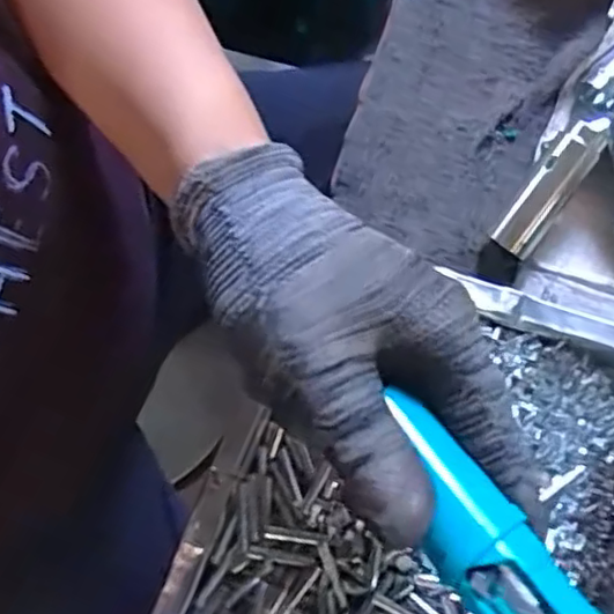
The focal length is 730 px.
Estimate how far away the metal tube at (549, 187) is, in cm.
34.7
